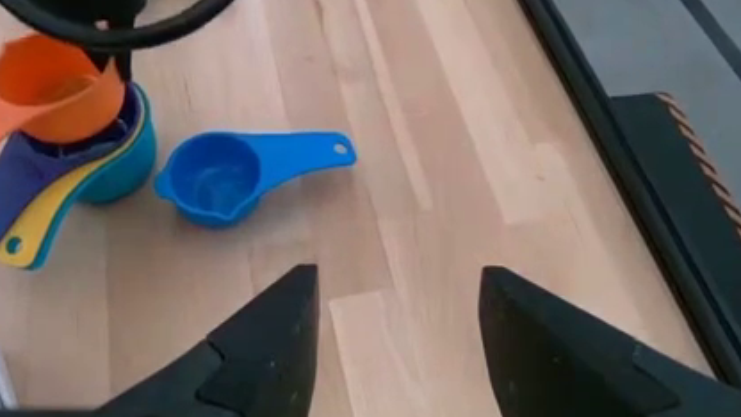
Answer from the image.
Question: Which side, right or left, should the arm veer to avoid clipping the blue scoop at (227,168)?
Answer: right

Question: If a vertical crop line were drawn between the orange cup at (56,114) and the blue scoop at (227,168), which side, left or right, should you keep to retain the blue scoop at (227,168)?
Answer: right

